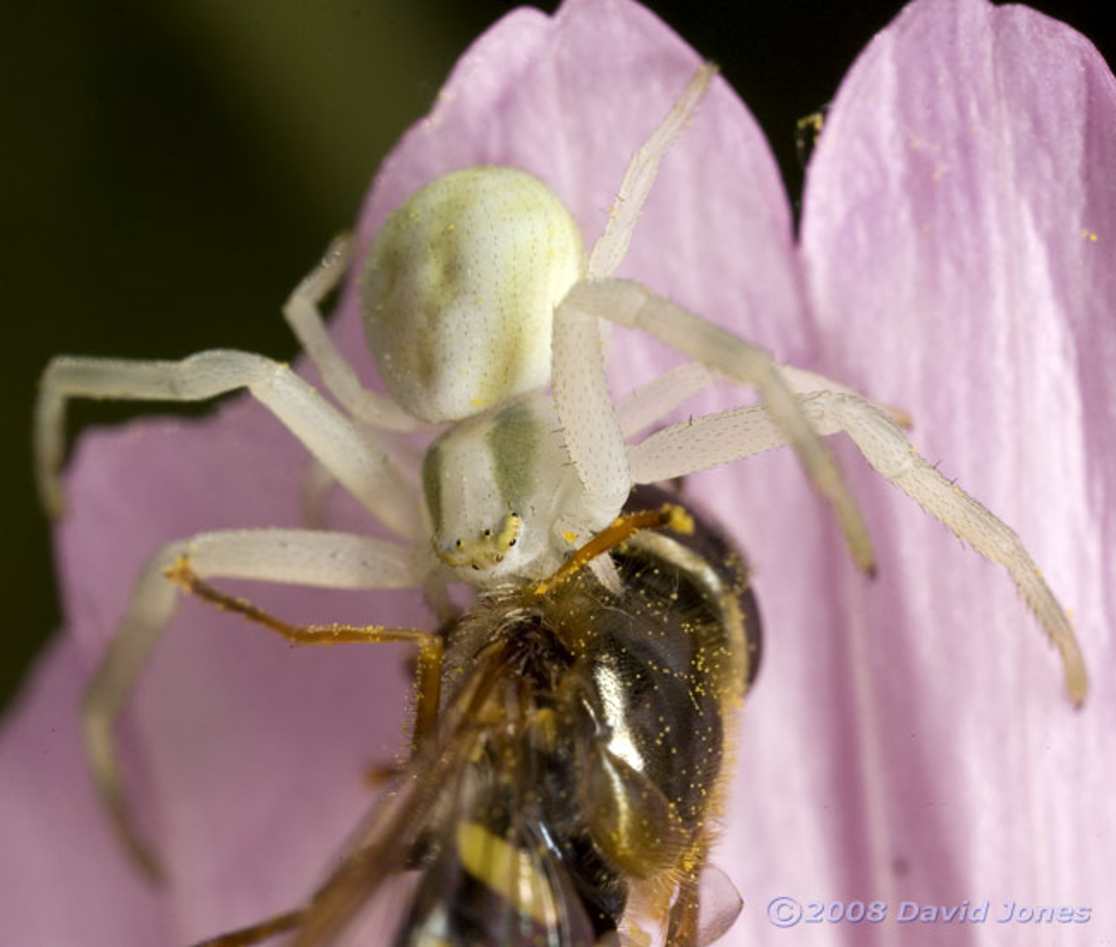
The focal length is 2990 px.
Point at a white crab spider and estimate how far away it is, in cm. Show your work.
Pixel: (490, 410)
Endpoints: (43, 470), (867, 402)
Size in the image = √((867 − 43)² + (470 − 402)²) = 827 px
True size ≈ 1.2 cm
Depth = focal length × true size / size in the image = 2990 × 1.2 / 827 = 4.3 cm
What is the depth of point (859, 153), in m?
0.043
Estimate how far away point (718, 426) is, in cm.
4.2
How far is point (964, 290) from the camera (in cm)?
4.3
